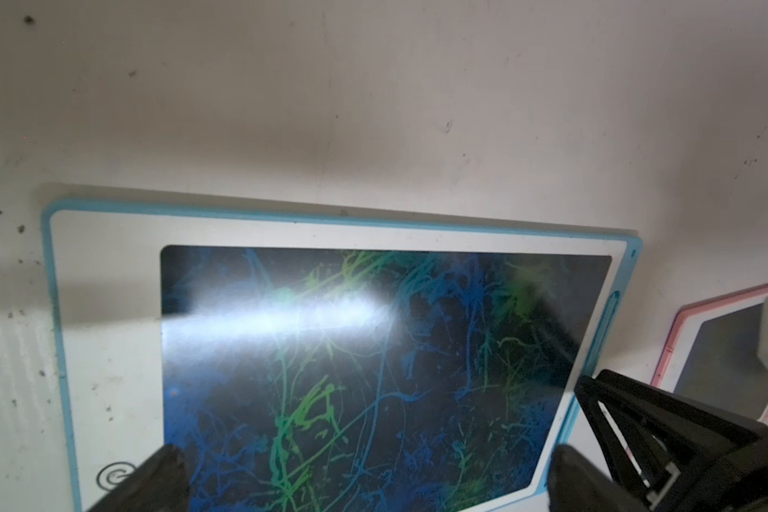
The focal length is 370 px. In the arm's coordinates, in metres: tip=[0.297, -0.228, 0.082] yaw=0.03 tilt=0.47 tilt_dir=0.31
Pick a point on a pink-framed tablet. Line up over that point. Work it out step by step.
Pink-framed tablet: at (710, 368)
Going straight down, the gripper lands at: (296, 334)
Gap right in the picture ~ 0.380 m
Gap up in the picture ~ -0.126 m
Picture right, in the arm's axes = (cos(yaw), sin(yaw)) = (cos(0.03), sin(0.03)) = (1.000, 0.030)
Picture up, in the arm's axes = (-sin(yaw), cos(yaw)) = (-0.030, 1.000)
Move = gap right * picture right + gap up * picture up = 0.380 * (1.000, 0.030) + (-0.126) * (-0.030, 1.000) = (0.384, -0.115) m
Target = tip + move = (0.297, -0.228) + (0.384, -0.115) = (0.681, -0.343) m
Distance to move = sqrt(0.384**2 + (-0.115)**2) = 0.401 m
Lined up to begin with (within 0.02 m)? 0.401 >= 0.02, so no
